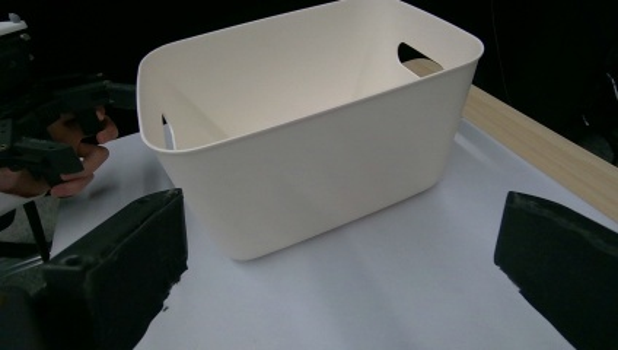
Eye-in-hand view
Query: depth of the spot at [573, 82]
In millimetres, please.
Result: 1070
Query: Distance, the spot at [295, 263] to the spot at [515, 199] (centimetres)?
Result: 23.4
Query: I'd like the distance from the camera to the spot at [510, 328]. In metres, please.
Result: 0.234
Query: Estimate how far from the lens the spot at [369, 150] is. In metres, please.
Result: 0.243
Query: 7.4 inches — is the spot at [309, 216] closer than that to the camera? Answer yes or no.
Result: no
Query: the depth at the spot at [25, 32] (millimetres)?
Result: 274
